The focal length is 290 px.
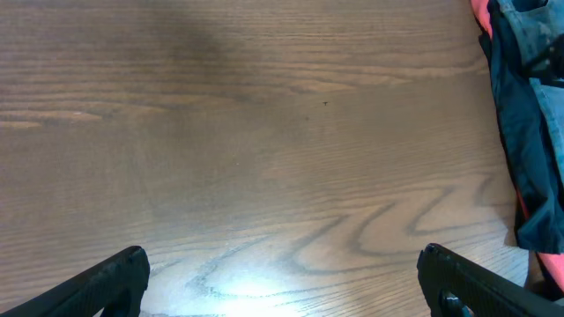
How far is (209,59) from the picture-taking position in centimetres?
38.1

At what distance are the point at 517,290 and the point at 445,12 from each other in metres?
0.57

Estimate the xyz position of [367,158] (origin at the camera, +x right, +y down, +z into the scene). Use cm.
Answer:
(12.3, 0.0, 42.0)

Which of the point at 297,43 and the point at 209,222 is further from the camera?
the point at 297,43

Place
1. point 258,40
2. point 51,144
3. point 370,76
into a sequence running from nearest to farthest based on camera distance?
1. point 51,144
2. point 258,40
3. point 370,76

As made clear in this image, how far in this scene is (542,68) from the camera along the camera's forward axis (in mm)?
435

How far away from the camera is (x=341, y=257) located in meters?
0.39

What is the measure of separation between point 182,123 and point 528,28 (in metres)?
0.57

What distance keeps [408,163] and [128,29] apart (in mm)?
431

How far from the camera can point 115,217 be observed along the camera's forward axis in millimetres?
327

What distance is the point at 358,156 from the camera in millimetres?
416

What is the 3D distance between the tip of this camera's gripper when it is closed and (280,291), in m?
0.30

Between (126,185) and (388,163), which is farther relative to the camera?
(388,163)

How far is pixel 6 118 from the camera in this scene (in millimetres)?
314

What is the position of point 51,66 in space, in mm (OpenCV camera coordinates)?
(-273, -109, 332)

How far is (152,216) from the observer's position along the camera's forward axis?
13.24 inches

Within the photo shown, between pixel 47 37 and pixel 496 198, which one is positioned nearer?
pixel 47 37

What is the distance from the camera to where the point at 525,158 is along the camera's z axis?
1.504 ft

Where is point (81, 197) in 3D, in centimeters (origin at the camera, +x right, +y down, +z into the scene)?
(-22.9, 4.4, 32.1)

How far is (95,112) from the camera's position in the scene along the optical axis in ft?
1.11

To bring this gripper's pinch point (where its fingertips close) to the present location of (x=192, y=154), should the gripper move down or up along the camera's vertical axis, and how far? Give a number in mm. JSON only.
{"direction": "up", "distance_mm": 39}

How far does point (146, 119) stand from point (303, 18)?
266 mm

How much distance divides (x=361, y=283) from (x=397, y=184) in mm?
150

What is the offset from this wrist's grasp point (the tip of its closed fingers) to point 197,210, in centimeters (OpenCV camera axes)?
(-10.5, 2.9, 25.5)

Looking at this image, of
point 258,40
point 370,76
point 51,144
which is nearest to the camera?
point 51,144

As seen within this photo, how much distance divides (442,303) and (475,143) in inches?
19.00

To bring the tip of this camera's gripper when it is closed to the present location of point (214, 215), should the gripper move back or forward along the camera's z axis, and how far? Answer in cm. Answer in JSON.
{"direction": "forward", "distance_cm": 25.9}
